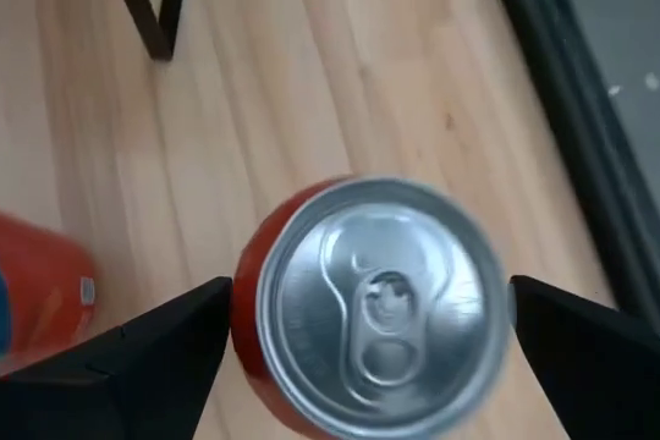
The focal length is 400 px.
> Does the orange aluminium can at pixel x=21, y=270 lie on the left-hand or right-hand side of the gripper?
Pretty sure it's left.
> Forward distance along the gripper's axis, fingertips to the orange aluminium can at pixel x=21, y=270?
1.6 cm.
